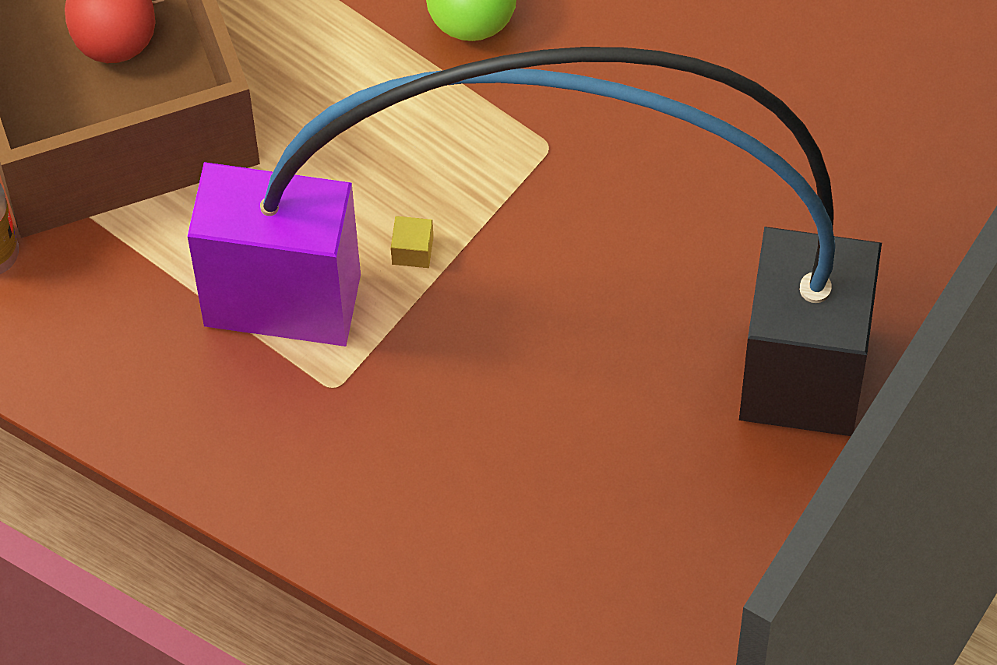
[request] Can you estimate how wide the block actually is? (in feet)
[reply] 0.1
